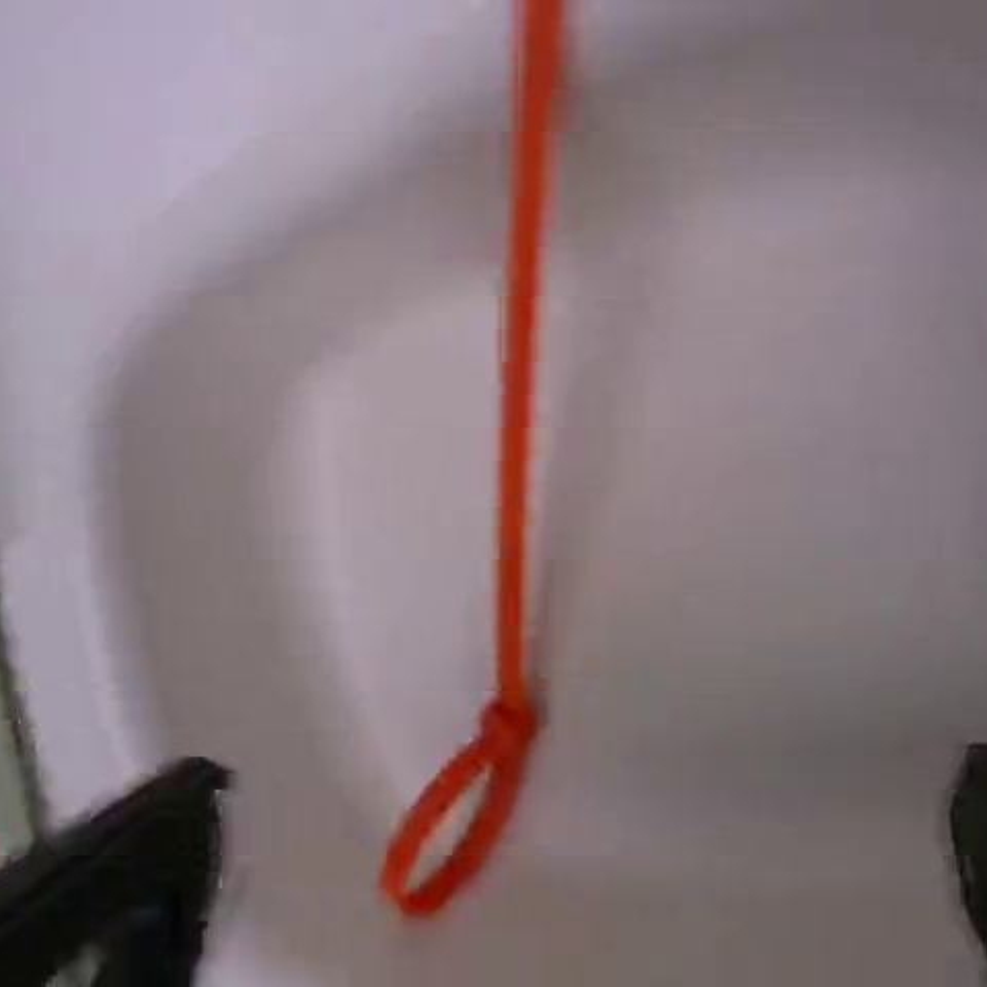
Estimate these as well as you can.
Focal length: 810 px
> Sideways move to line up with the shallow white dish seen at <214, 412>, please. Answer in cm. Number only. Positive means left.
+7.4
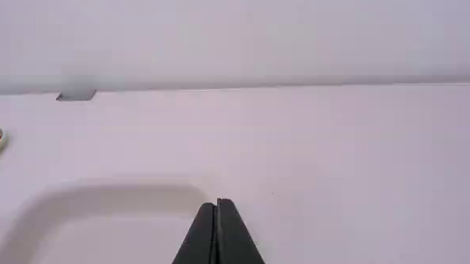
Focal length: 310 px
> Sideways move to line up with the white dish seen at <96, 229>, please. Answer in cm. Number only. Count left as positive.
+12.3
